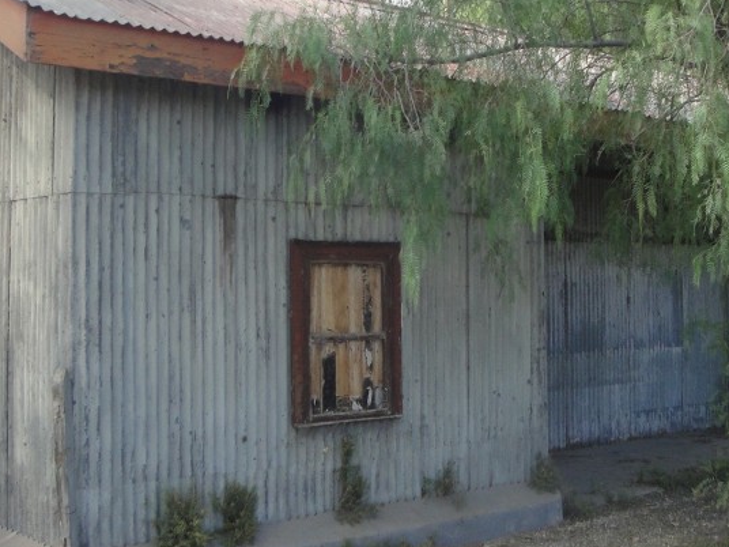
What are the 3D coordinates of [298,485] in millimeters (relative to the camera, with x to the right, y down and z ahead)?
(-432, 1387, 7185)

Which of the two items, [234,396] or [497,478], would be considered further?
[497,478]

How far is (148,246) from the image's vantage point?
662 centimetres

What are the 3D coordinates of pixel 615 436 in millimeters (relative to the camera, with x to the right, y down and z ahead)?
(2708, 1752, 11791)

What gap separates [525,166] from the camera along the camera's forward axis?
6.35 m

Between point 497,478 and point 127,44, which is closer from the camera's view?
point 127,44

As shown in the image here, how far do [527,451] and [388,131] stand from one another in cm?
324

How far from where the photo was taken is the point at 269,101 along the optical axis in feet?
22.6

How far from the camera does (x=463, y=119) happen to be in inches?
263

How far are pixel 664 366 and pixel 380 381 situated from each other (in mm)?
5783

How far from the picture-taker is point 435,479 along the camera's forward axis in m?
7.86

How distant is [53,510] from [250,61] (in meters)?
2.86

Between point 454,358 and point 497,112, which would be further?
point 454,358

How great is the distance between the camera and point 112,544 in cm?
639

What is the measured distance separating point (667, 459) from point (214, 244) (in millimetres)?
5894

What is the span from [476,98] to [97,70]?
228 centimetres

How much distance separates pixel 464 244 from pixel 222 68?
246 cm

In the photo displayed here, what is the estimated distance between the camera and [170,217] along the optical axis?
6.71m

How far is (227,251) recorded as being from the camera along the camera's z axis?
6.94 meters

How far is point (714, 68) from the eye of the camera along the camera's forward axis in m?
6.08

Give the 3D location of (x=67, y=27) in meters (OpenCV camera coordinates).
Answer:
(-1.65, -1.36, 6.03)
